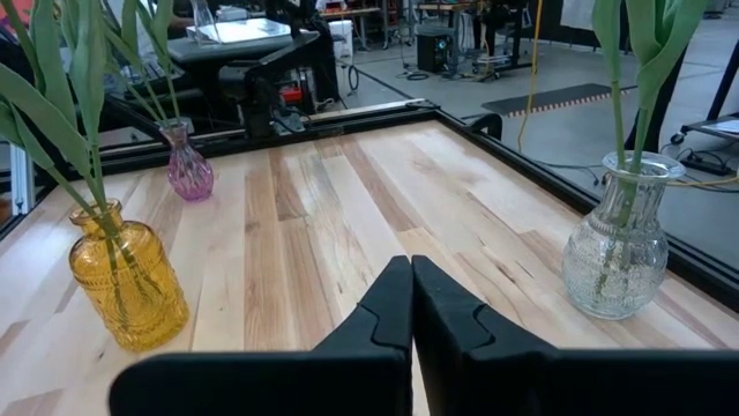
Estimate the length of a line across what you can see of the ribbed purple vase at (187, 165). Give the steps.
True span ≈ 11.2 cm
Opposite edges: (177, 123), (196, 200)
Span in the image = √((196 − 177)² + (200 − 123)²) = 79 px
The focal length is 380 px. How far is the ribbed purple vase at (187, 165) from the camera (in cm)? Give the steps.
Depth = focal length × true span / span in the image = 380 × 11.2 / 79 = 53.9 cm
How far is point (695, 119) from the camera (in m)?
2.823
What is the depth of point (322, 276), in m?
0.391
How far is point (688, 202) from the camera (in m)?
2.045
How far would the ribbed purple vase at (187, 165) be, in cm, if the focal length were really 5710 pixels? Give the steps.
Depth = focal length × true span / span in the image = 5710 × 11.2 / 79 = 809.5 cm
